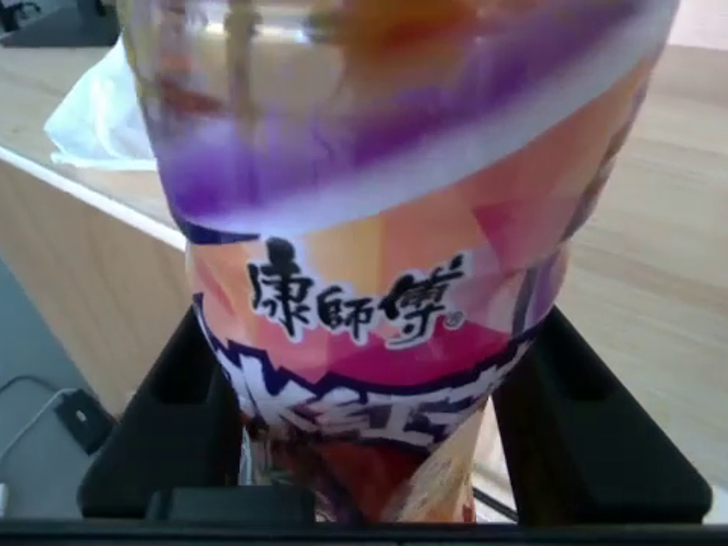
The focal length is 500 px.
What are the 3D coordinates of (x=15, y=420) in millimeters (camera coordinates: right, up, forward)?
(-903, -385, 1233)

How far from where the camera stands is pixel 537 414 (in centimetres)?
8.8

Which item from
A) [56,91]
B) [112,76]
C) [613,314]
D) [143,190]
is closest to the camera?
[613,314]

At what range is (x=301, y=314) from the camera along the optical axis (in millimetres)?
67

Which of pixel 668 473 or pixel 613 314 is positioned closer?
pixel 668 473

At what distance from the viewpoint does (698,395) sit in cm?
24.8

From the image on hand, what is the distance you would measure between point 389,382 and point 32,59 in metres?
0.902

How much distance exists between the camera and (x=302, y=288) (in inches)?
2.53

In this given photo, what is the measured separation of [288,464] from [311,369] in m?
0.028

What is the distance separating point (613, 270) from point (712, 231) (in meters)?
0.076

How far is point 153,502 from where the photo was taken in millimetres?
63

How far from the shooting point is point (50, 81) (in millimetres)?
651

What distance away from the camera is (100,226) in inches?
43.40

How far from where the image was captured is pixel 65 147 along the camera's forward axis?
43.6 cm

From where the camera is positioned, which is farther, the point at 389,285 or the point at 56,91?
the point at 56,91

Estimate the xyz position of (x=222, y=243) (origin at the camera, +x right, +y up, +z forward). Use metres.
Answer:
(-0.018, 0.004, 0.064)

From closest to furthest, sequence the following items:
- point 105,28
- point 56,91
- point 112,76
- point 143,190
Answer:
1. point 143,190
2. point 112,76
3. point 56,91
4. point 105,28

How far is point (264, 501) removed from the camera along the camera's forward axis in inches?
2.47

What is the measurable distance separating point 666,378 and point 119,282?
119.8cm

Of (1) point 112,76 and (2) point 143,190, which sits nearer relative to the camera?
(2) point 143,190

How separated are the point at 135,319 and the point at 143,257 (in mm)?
176

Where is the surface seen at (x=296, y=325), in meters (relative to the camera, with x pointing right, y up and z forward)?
(-0.009, -0.007, 0.068)
